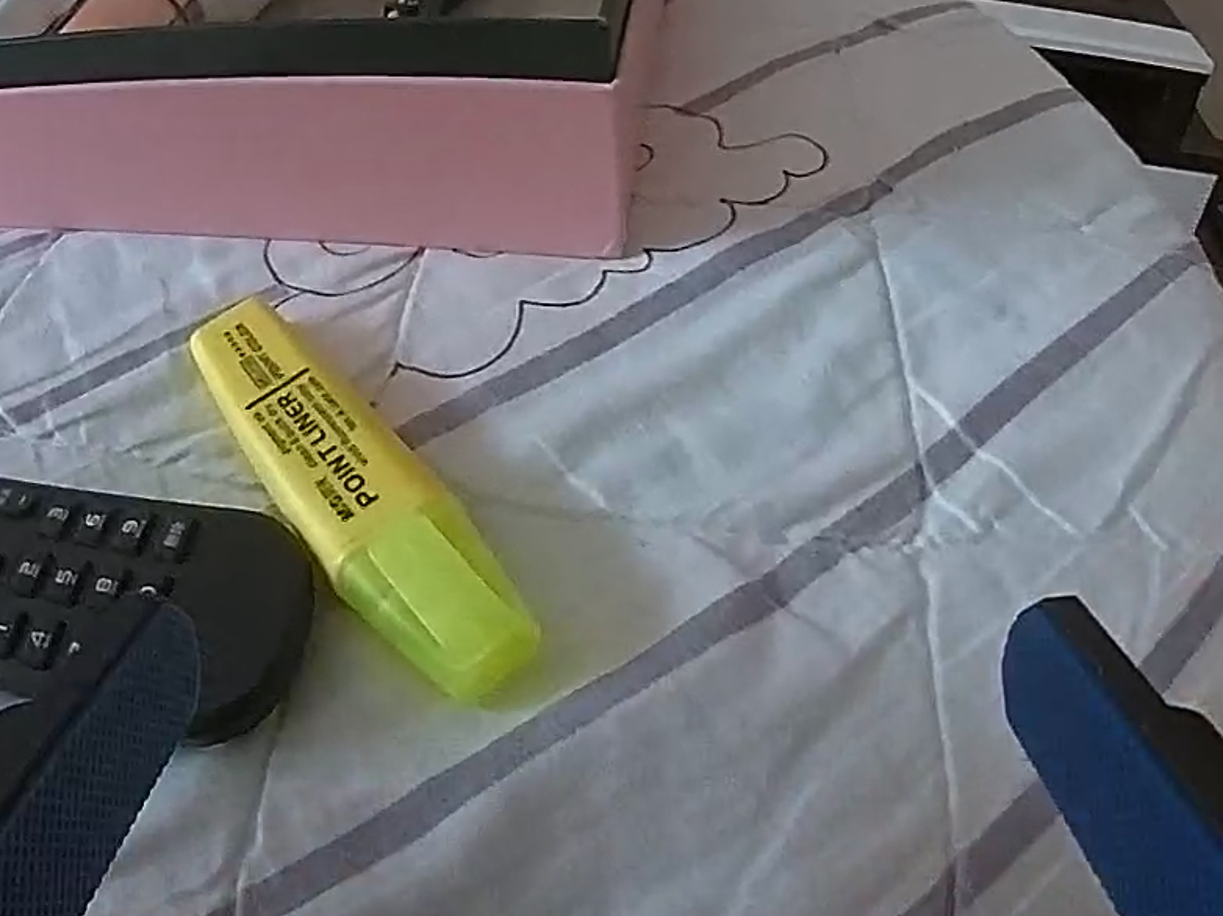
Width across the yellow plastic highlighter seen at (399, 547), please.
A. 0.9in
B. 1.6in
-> A
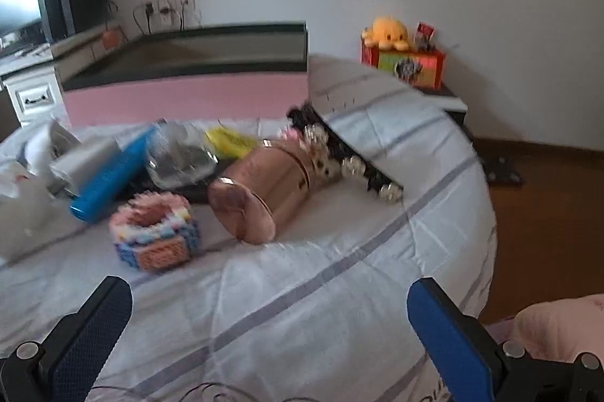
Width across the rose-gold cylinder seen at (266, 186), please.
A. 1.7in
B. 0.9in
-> A
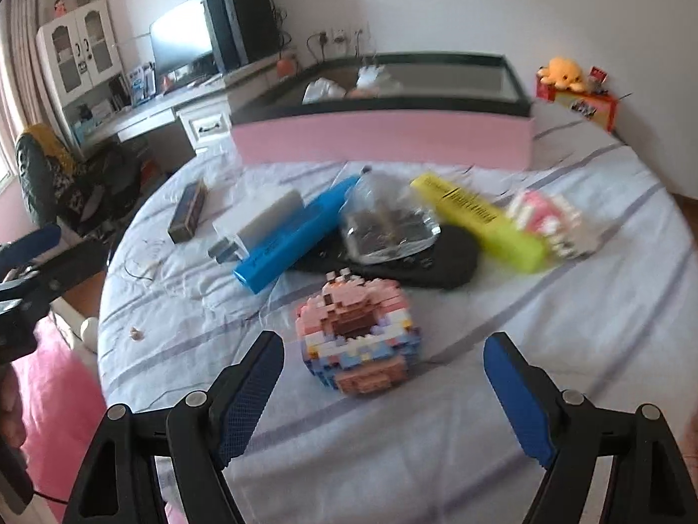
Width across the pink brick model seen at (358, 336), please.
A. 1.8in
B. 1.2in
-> A
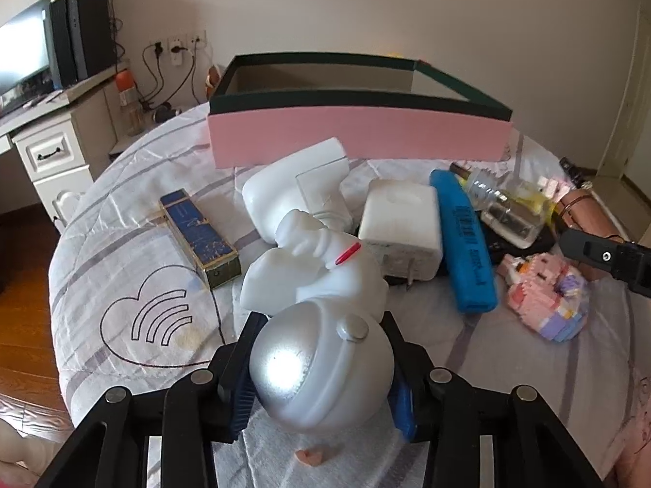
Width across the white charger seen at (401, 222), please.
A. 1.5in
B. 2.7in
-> A
